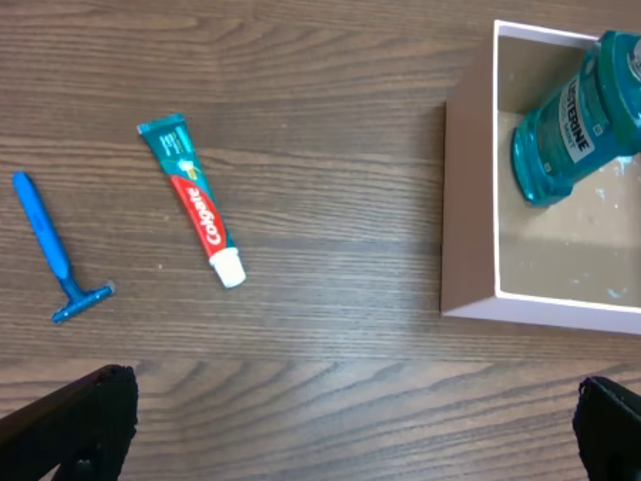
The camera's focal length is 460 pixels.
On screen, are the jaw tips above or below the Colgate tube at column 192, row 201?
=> below
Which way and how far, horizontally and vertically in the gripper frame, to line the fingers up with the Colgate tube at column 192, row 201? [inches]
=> 4.5 inches left, 2.1 inches down
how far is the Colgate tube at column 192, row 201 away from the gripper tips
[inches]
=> 10.3 inches
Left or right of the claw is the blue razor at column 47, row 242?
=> left
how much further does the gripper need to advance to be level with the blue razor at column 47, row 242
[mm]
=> 204 millimeters
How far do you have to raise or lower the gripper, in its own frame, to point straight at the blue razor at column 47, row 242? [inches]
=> 2.9 inches down
